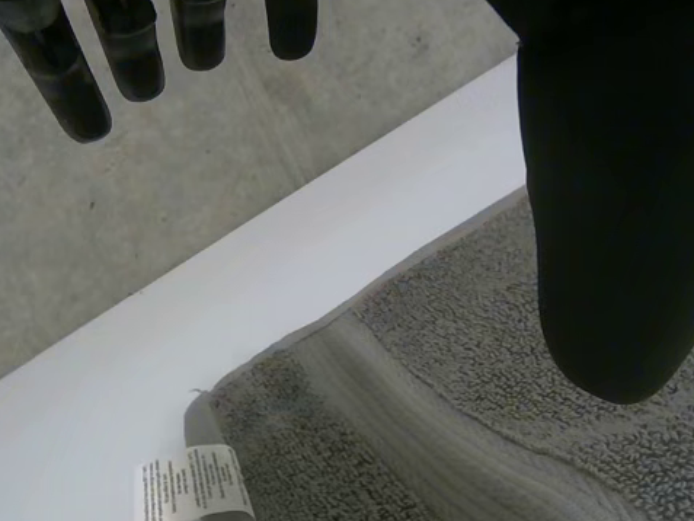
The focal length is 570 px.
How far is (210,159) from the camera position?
0.608 meters

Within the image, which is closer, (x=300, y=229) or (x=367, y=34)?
(x=300, y=229)

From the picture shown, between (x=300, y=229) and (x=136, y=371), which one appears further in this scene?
(x=300, y=229)

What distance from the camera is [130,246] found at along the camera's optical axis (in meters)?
0.585

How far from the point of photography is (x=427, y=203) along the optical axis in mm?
494

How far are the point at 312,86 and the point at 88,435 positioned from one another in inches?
16.93

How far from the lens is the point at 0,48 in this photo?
0.501 meters

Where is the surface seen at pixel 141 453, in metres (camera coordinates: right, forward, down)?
(-0.138, 0.372, 0.130)

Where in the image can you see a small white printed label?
(191, 495)

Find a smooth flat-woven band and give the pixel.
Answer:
[489, 463]

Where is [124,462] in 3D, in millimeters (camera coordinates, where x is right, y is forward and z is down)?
(-150, 372, 136)

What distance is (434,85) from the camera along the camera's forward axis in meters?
0.718

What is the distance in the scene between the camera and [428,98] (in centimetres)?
71.8

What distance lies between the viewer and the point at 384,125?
27.44 inches

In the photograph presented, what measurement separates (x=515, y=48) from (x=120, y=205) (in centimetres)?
53.7

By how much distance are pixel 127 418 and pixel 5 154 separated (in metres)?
0.287

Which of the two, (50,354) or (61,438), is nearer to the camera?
(61,438)

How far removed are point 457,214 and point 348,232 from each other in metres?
0.102

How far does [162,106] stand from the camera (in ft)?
1.888
